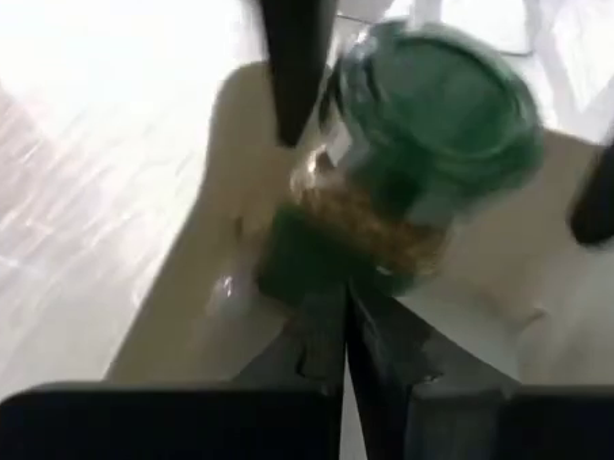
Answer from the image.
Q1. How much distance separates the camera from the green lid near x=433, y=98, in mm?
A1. 89 mm

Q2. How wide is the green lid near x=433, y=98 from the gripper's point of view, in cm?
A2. 4.1 cm

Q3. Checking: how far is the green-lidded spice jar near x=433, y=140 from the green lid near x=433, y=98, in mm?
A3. 11 mm

